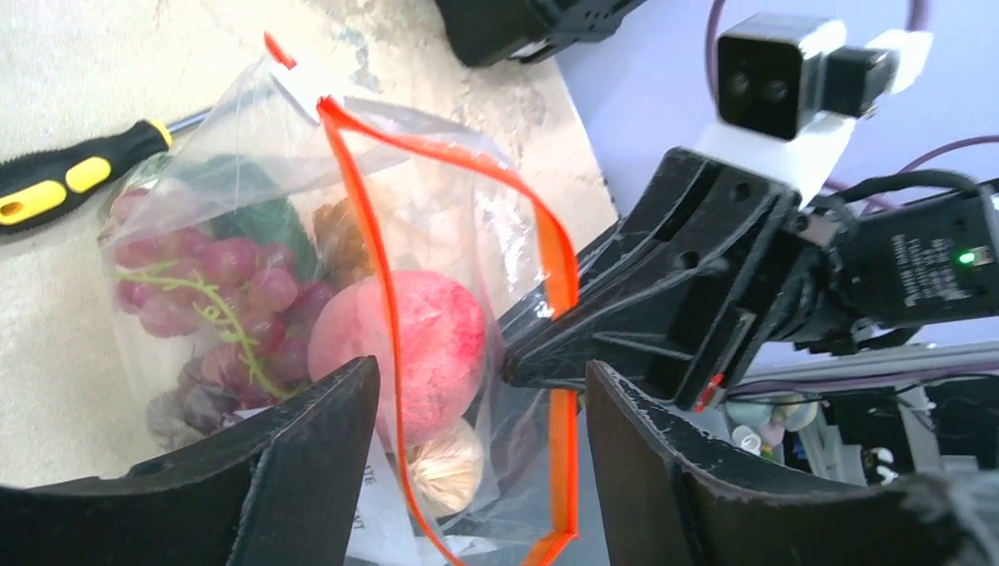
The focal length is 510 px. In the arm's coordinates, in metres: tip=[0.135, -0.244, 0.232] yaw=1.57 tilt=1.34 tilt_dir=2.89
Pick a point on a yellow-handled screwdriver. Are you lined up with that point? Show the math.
Yellow-handled screwdriver: at (50, 179)
Spot straight below the gripper: (398, 386)
Offset right in the picture ≈ -0.101 m
Offset up in the picture ≈ 0.102 m
Picture right, in the arm's axes = (cos(yaw), sin(yaw)) = (cos(1.57), sin(1.57)) = (0.001, 1.000)
Picture up, in the arm's axes = (-sin(yaw), cos(yaw)) = (-1.000, 0.001)
Move = offset right × picture right + offset up × picture up = -0.101 × (0.001, 1.000) + 0.102 × (-1.000, 0.001) = (-0.102, -0.101) m
New position = tip + move = (0.135, -0.244) + (-0.102, -0.101) = (0.033, -0.345) m
Length of the move = √((-0.102)² + (-0.101)²) = 0.144 m
Lined up (within 0.02 m)? 0.144 ≥ 0.02, so no
